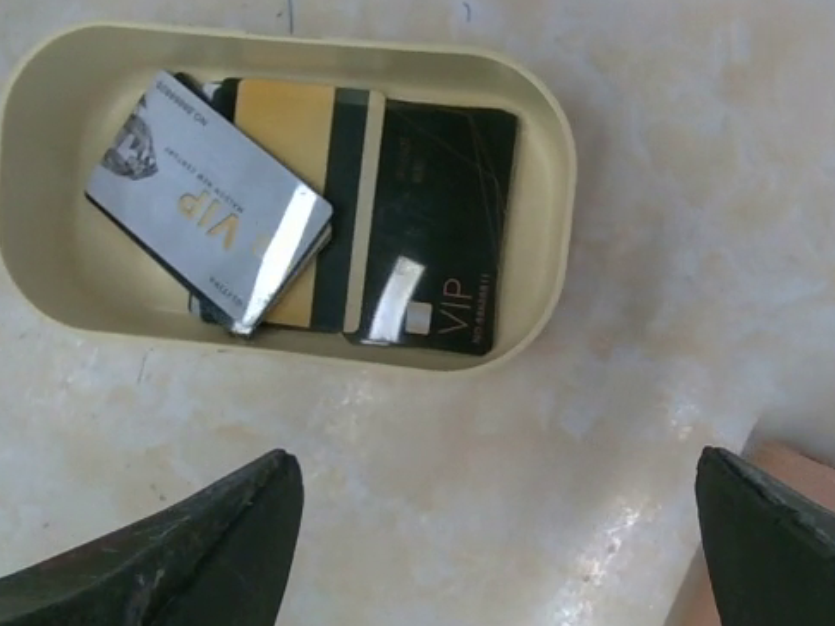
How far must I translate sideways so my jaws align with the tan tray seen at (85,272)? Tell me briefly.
Around 6.3 inches to the left.
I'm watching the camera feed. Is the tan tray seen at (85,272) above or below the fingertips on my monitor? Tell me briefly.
In the photo, the tan tray seen at (85,272) is above the fingertips.
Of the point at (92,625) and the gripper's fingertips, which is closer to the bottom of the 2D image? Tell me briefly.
The point at (92,625) is closer to the bottom edge than the gripper's fingertips.
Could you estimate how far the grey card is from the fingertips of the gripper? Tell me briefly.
approx 6.9 inches
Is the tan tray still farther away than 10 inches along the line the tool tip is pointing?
nope
